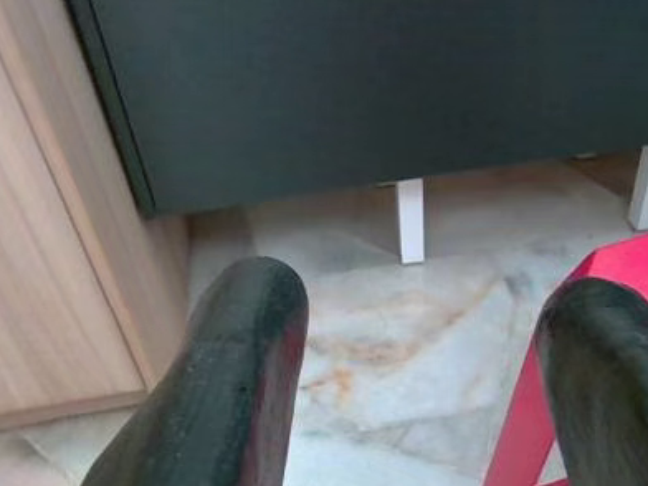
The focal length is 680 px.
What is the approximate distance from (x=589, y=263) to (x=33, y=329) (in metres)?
0.580

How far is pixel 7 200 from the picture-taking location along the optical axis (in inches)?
24.93

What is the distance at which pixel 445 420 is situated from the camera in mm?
830

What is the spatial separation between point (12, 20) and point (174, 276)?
47.4 cm

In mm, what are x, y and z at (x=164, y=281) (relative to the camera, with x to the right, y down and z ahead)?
(-212, 53, 917)

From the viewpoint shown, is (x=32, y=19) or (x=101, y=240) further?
(x=101, y=240)

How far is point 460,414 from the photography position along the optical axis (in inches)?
32.92

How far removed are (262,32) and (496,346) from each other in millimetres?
511

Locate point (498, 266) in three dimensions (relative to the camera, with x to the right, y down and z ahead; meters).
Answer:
(0.275, 0.039, 1.048)

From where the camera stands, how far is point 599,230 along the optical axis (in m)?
1.096

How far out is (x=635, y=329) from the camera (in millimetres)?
79

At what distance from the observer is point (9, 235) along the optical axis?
0.655m

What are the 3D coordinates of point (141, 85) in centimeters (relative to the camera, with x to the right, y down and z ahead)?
(-19.7, -17.0, 75.7)

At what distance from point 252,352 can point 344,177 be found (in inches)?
31.29

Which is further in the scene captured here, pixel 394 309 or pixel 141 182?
pixel 394 309

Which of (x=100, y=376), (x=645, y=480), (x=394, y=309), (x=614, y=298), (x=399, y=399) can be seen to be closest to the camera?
(x=645, y=480)

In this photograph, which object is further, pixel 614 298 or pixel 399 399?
pixel 399 399

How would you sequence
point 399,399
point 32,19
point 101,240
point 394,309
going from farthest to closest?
point 394,309 → point 399,399 → point 101,240 → point 32,19

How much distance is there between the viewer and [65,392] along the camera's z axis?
2.590 feet

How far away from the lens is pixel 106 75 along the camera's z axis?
744 mm

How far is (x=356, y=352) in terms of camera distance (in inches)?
37.01

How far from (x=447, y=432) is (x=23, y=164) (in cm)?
55.1

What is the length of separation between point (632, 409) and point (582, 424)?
1.7 centimetres
